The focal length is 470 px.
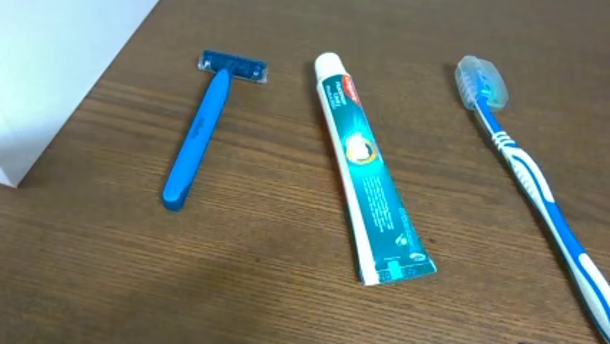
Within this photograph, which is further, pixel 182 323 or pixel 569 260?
pixel 569 260

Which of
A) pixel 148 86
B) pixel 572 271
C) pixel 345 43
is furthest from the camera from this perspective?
pixel 345 43

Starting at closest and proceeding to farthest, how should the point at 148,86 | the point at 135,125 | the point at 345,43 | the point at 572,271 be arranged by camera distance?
the point at 572,271
the point at 135,125
the point at 148,86
the point at 345,43

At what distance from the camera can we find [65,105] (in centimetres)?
25.0

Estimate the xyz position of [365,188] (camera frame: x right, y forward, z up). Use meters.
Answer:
(0.030, 0.235, -0.009)

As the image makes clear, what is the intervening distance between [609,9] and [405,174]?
0.269 meters

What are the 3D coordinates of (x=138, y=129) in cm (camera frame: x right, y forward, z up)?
(-9.5, 26.0, 2.4)

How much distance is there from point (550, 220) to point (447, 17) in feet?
0.615

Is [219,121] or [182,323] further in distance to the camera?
[219,121]

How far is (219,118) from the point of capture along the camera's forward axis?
27.3 centimetres

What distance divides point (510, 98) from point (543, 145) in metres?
0.042

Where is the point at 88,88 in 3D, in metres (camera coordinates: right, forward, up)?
(-0.130, 0.270, 0.050)

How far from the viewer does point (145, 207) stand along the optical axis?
228 mm

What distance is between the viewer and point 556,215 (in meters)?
0.249

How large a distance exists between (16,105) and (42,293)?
89 mm

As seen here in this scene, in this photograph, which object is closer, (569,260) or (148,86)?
(569,260)

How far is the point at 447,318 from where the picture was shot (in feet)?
0.699

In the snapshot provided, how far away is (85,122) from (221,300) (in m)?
0.135

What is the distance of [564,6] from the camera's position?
40.0 cm

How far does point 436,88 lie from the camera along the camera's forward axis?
315 millimetres

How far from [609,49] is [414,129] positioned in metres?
0.189

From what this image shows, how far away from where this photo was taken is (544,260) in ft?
0.789

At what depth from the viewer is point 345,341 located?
0.199 m
